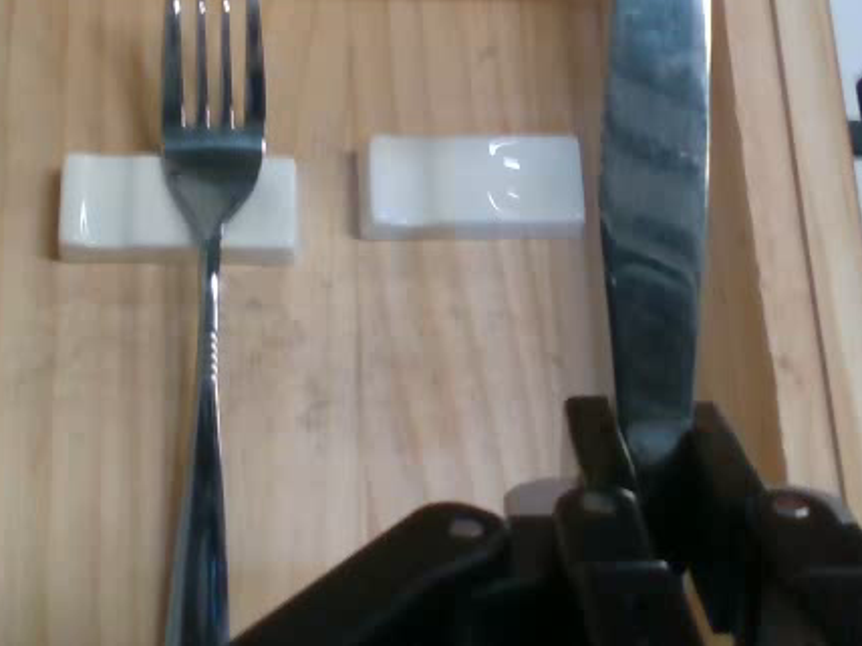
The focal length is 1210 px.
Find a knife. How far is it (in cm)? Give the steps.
Location: (659, 172)
Edge pixels: (603, 132), (708, 135)
Span in pixels = √((708 - 603)² + (135 - 132)²) = 105 px
Physical span ≈ 1.4 cm
Depth = focal length · physical span / span in pixels = 1210 · 1.4 / 105 = 16.1 cm
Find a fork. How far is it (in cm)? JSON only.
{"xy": [210, 314], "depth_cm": 39.4}
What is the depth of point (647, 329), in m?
0.168
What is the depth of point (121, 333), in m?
0.405
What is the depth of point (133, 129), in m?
0.427
